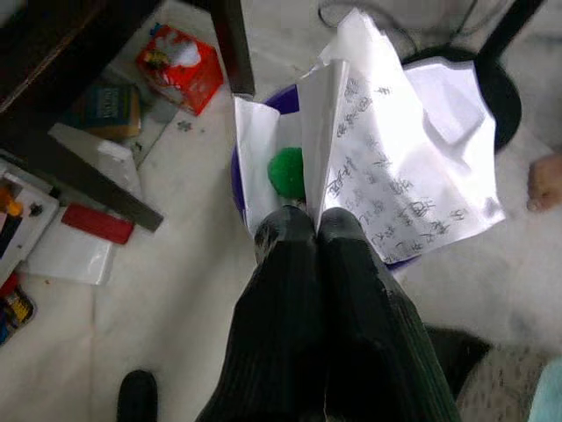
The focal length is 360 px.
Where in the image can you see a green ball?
(286, 171)

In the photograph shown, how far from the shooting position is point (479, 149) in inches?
5.25

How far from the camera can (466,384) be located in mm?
477

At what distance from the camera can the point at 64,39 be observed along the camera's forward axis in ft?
1.193

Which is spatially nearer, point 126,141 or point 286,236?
point 286,236

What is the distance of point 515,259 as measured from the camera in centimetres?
72.8

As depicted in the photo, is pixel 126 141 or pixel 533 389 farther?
pixel 126 141

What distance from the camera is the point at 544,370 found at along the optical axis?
35.0 cm

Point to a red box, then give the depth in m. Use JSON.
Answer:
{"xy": [180, 66], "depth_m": 0.737}

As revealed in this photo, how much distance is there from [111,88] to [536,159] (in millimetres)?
947

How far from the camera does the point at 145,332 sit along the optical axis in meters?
0.707

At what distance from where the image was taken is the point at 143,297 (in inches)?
28.56

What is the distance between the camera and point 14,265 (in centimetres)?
70.0

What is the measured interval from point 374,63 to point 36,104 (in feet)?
1.254

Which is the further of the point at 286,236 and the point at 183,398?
the point at 183,398

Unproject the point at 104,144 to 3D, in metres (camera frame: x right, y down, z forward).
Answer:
(-0.310, -0.111, 0.640)

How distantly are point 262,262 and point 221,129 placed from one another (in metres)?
0.787

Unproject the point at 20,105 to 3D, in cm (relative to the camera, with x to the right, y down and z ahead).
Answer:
(-25.3, -9.9, 35.5)

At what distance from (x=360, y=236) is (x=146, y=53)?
801 millimetres
